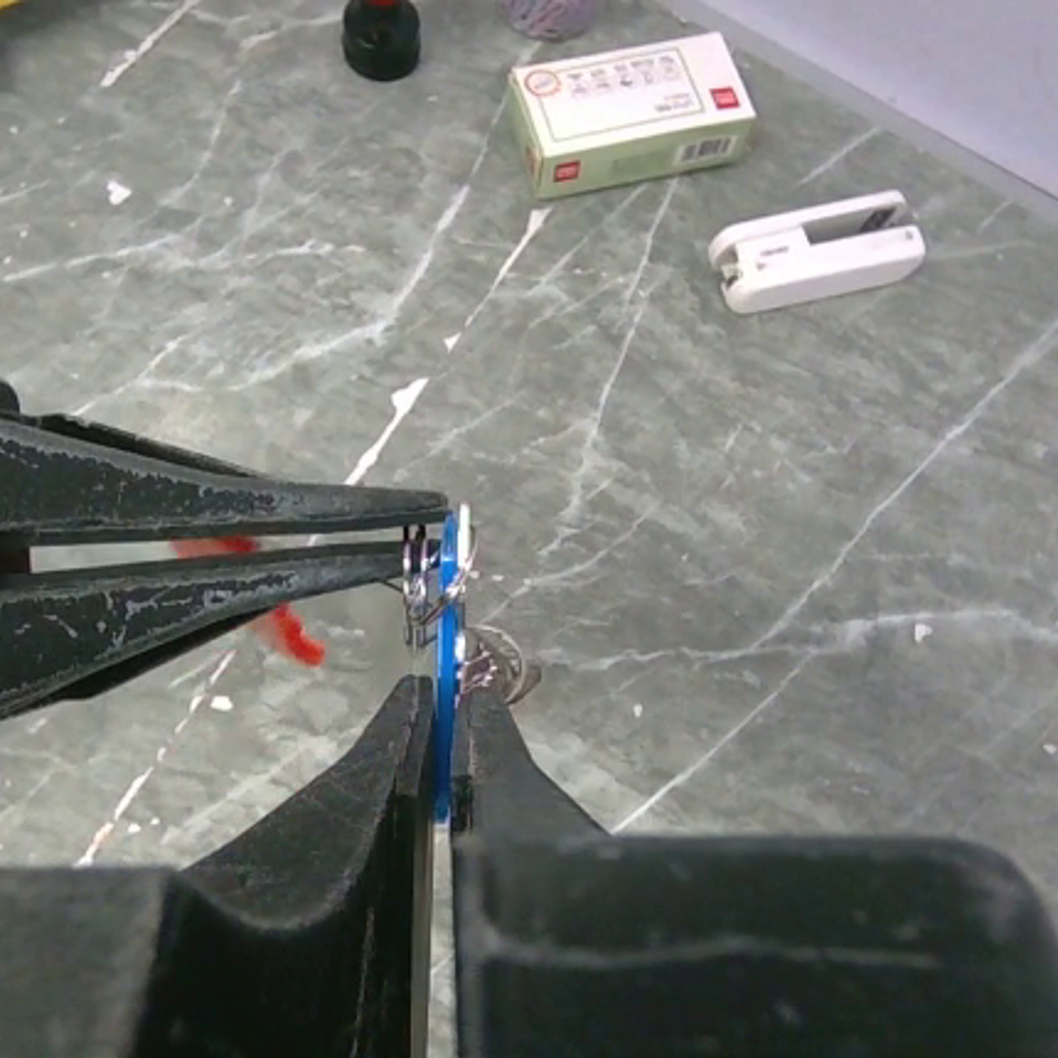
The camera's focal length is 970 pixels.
If the camera's view of one object were obstructed by the other after lining them up, which would be getting obstructed, the keys at (453, 594) or the small white clip-like block at (818, 247)?
a. the keys
b. the small white clip-like block
b.

If this image were projected onto a thin screen and watched from in front of the screen, would the small white clip-like block at (818, 247) appear to the right or left of the keys at (453, 594)?
a. right
b. left
a.

If a fog effect that thickens with distance were added to this image, which of the keys at (453, 594) or the small white clip-like block at (818, 247) would look more washed out?
a. the keys
b. the small white clip-like block
b.

To stop the keys at (453, 594) from being pushed sideways into the small white clip-like block at (818, 247), which side of the keys at (453, 594) should a stopper go on, right or left, as the camera sees it?
a. right
b. left
a.

If a waterline drawn on the image rose steadily from its bottom edge, which of the keys at (453, 594) or the small white clip-like block at (818, 247) would it reach last?
a. the small white clip-like block
b. the keys
a.

